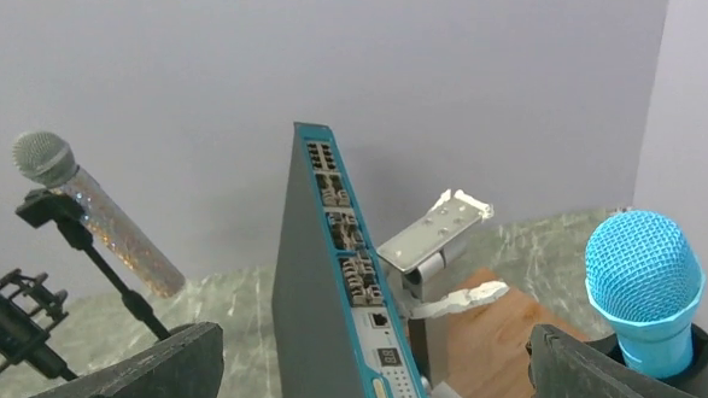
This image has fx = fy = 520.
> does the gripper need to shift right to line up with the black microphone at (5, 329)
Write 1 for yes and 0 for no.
0
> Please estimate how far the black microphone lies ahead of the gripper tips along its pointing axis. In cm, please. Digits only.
15.5
